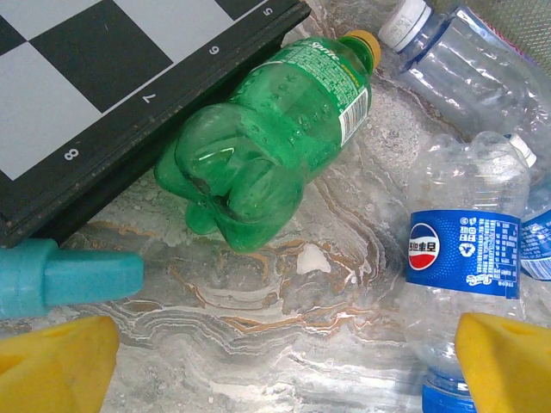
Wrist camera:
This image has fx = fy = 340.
Put a dot at the midpoint of the blue label at pixel (x=465, y=249) and the teal stick at pixel (x=69, y=277): is the blue label at pixel (x=465, y=249) to the dot's right or left?
[A] left
[B] right
B
Of two statements, 'the blue label at pixel (x=465, y=249) is left of the centre' and 'the blue label at pixel (x=465, y=249) is right of the centre', which is true, the first or the second?
[A] the first
[B] the second
B
Seen from the wrist camera, if the gripper carried a box over to the teal stick at pixel (x=69, y=277), which way would the gripper move, left or right?
[A] left
[B] right
A
